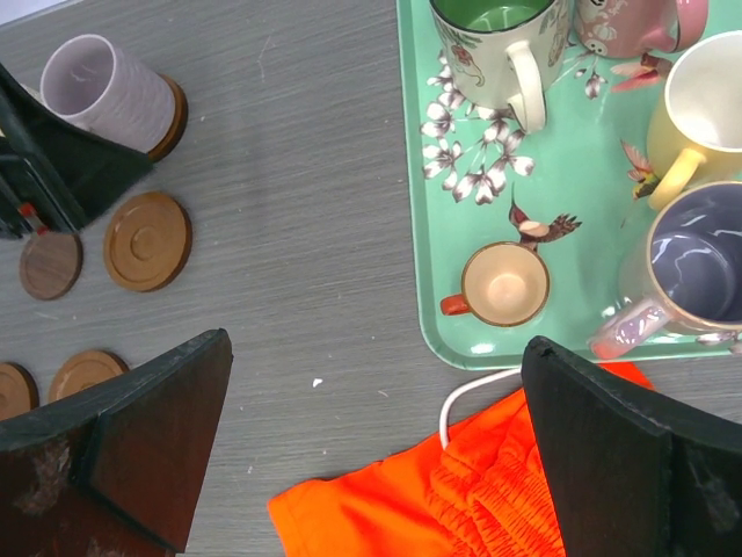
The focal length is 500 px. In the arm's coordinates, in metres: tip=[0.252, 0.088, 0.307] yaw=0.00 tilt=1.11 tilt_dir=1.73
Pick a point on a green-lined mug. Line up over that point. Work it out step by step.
Green-lined mug: pixel (503, 37)
Where the gripper would land: (483, 375)
Error right in the image ~ 0.038 m
Error up in the image ~ 0.230 m
Image right, in the arm's axes = (cos(yaw), sin(yaw)) = (cos(0.00), sin(0.00)) = (1.000, 0.000)
Image up, in the arm's axes = (-sin(yaw), cos(yaw)) = (0.000, 1.000)
Move = error right * image right + error up * image up = 0.038 * (1.000, 0.000) + 0.230 * (0.000, 1.000) = (0.038, 0.230) m
New position = tip + move = (0.252, 0.088) + (0.038, 0.230) = (0.290, 0.318) m
Distance to move = sqrt(0.038**2 + 0.230**2) = 0.233 m
Lined up before moving (within 0.02 m)? 0.233 >= 0.02, so no
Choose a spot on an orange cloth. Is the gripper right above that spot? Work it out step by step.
Orange cloth: pixel (456, 501)
Where the gripper would land: (483, 375)
Error right in the image ~ -0.019 m
Error up in the image ~ -0.093 m
Image right, in the arm's axes = (cos(yaw), sin(yaw)) = (cos(0.00), sin(0.00)) = (1.000, 0.000)
Image up, in the arm's axes = (-sin(yaw), cos(yaw)) = (0.000, 1.000)
Move = error right * image right + error up * image up = -0.019 * (1.000, 0.000) + (-0.093) * (0.000, 1.000) = (-0.019, -0.093) m
New position = tip + move = (0.252, 0.088) + (-0.019, -0.093) = (0.233, -0.005) m
Distance to move = sqrt((-0.019)**2 + (-0.093)**2) = 0.095 m
Lined up (within 0.02 m)? 0.095 >= 0.02, so no
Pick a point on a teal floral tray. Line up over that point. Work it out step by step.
Teal floral tray: pixel (572, 168)
Where the gripper would land: (483, 375)
Error right in the image ~ 0.084 m
Error up in the image ~ 0.172 m
Image right, in the arm's axes = (cos(yaw), sin(yaw)) = (cos(0.00), sin(0.00)) = (1.000, 0.000)
Image up, in the arm's axes = (-sin(yaw), cos(yaw)) = (0.000, 1.000)
Move = error right * image right + error up * image up = 0.084 * (1.000, 0.000) + 0.172 * (0.000, 1.000) = (0.084, 0.172) m
New position = tip + move = (0.252, 0.088) + (0.084, 0.172) = (0.336, 0.260) m
Distance to move = sqrt(0.084**2 + 0.172**2) = 0.191 m
Lined up before moving (within 0.02 m)? 0.191 >= 0.02, so no
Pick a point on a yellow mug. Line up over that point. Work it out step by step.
Yellow mug: pixel (739, 93)
Where the gripper would land: (483, 375)
Error right in the image ~ 0.191 m
Error up in the image ~ 0.187 m
Image right, in the arm's axes = (cos(yaw), sin(yaw)) = (cos(0.00), sin(0.00)) = (1.000, 0.000)
Image up, in the arm's axes = (-sin(yaw), cos(yaw)) = (0.000, 1.000)
Move = error right * image right + error up * image up = 0.191 * (1.000, 0.000) + 0.187 * (0.000, 1.000) = (0.191, 0.187) m
New position = tip + move = (0.252, 0.088) + (0.191, 0.187) = (0.443, 0.275) m
Distance to move = sqrt(0.191**2 + 0.187**2) = 0.267 m
Lined up before moving (within 0.02 m)? 0.267 >= 0.02, so no
